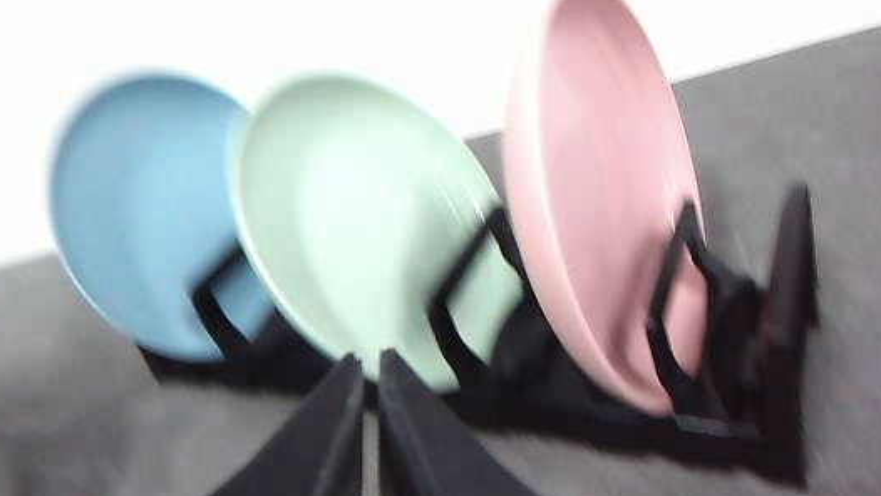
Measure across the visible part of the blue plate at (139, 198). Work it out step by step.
Physical size ≈ 18.2 cm
Edge pixels: (132, 337), (153, 75)
Apparent size = √((153 - 132)² + (337 - 75)²) = 263 px
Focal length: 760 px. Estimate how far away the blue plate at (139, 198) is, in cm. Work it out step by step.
Depth = focal length × physical size / apparent size = 760 × 18.2 / 263 = 52.6 cm
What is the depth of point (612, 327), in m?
0.326
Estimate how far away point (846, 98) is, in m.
0.596
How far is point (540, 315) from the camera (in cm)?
44.5
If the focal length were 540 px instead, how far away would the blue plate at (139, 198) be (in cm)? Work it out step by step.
Depth = focal length × physical size / apparent size = 540 × 18.2 / 263 = 37.4 cm
